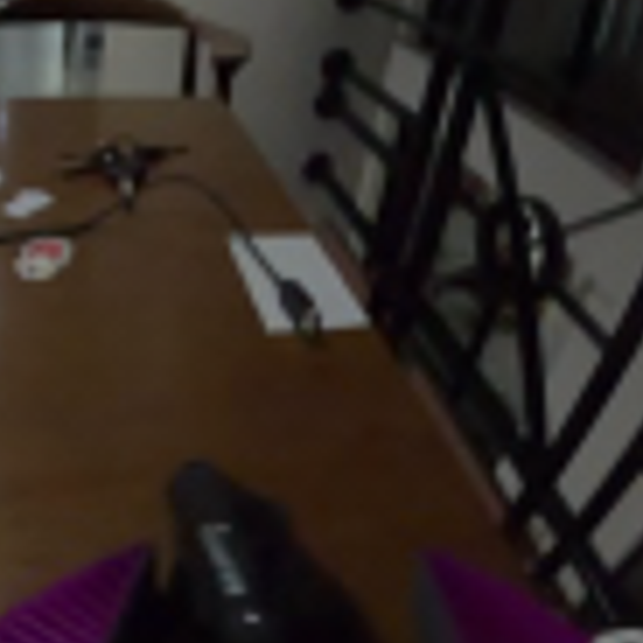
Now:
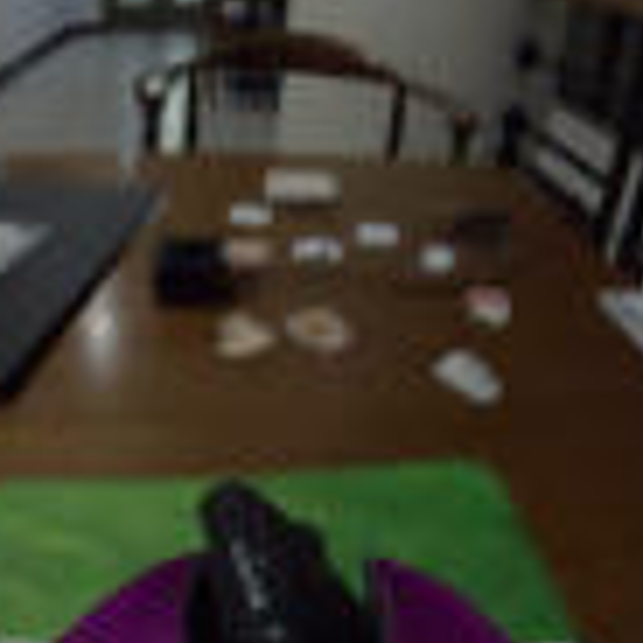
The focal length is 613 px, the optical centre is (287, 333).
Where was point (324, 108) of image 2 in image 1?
[133, 56]
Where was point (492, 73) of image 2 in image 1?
[312, 15]
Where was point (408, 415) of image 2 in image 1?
out of view
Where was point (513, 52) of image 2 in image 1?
out of view
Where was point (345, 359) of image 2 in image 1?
out of view
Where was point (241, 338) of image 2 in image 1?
out of view
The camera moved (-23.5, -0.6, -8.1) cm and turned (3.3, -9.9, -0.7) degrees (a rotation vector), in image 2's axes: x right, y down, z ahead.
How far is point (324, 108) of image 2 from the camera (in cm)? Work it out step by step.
Same point in image 1: (133, 56)
Lens distortion: too large to triangulate
Estimated depth ~ 172.3 cm
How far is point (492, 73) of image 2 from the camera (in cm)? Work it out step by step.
Same point in image 1: (312, 15)
Lens distortion: too large to triangulate
Estimated depth ~ 141.8 cm
